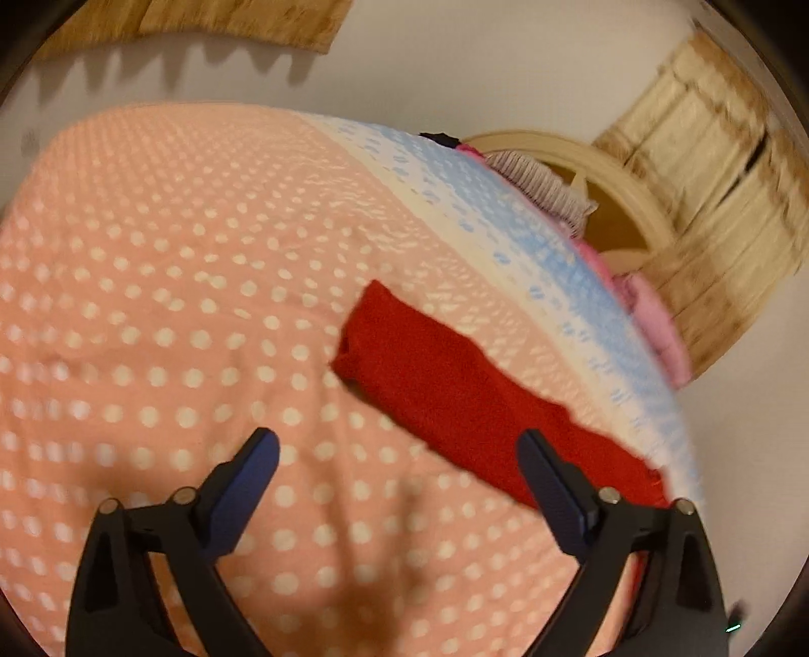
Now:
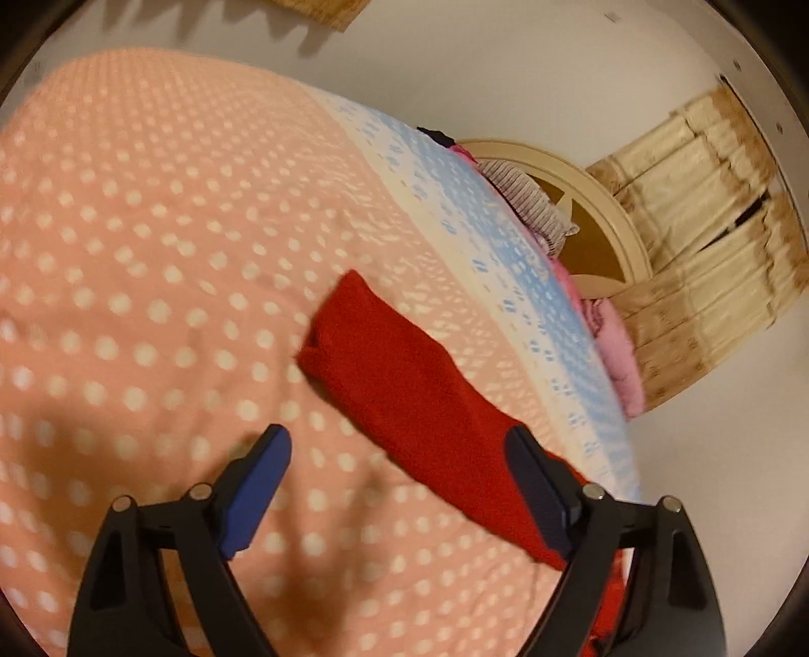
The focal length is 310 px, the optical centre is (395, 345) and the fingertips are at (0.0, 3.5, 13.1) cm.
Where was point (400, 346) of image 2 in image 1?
[429, 344]
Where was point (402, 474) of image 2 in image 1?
[444, 463]
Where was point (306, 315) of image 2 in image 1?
[336, 326]
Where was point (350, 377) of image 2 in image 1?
[383, 377]
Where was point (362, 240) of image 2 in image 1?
[381, 251]
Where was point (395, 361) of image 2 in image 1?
[425, 358]
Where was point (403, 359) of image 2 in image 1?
[433, 355]
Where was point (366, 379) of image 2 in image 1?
[399, 377]
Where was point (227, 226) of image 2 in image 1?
[251, 257]
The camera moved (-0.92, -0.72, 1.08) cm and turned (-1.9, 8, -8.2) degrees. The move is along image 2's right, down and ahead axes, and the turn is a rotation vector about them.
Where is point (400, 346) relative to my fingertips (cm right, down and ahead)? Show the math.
Match in image 1: (429, 344)
Lens distortion: small
With the camera's turn undone = (429, 344) rotated by (1.9, -8, 8.2) degrees = (386, 336)
Parallax in x = 386 − 400 = -14 px
Pixels from centre = 386 − 395 = -9 px
Depth = (focal length × move right − pixels from centre × move ahead) ÷ parallax = (310 × (-0.92) − (-9) × 1.08) ÷ (-14) = (-285.2 − (-9.72)) ÷ (-14) = -275.48 ÷ (-14) = 19.7 cm
Right of the camera = (x − centre x) × depth ÷ focal length = (400 − 395) × 19.7 ÷ 310 = 0.3 cm
Down from the camera = (y − centre y) × depth ÷ focal length = (346 − 345) × 19.7 ÷ 310 = 0.1 cm
From the fingertips = (right, down, depth) − fingertips = (0.3, 0.1, 19.7) − (0.0, 3.5, 13.1) = (0.3, -3.4, 6.6) cm
Would the fingertips close on that exact spot? no
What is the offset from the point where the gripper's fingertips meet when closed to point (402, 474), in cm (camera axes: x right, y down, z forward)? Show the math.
Match in image 1: (444, 463)
Lens distortion: small
With the camera's turn undone = (444, 463) rotated by (1.9, -8, 8.2) degrees = (384, 453)
Parallax in y = 453 − 474 = -21 px
Pixels from centre = 453 − 345 = 108 px
Depth = (focal length × move down − pixels from centre × move ahead) ÷ parallax = (310 × (-0.72) − 108 × 1.08) ÷ (-21) = (-223.2 − 116.64) ÷ (-21) = -339.84 ÷ (-21) = 16.2 cm
Right of the camera ≈ 0.4 cm
Down from the camera ≈ 7.2 cm
From the fingertips = (right, down, depth) − fingertips = (0.4, 7.2, 16.2) − (0.0, 3.5, 13.1) = (0.4, 3.7, 3.1) cm
Would the fingertips close on that exact spot? no
